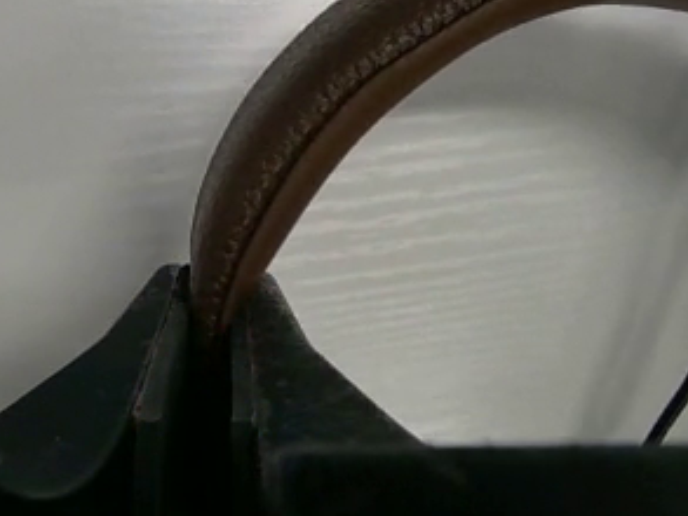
depth to pixel (238, 310): 12.0 centimeters
pixel (383, 38) range from camera: 11.8 centimeters
pixel (43, 219) z distance from camera: 16.3 centimeters
camera-nearest of pixel (372, 102) and pixel (322, 216): pixel (372, 102)
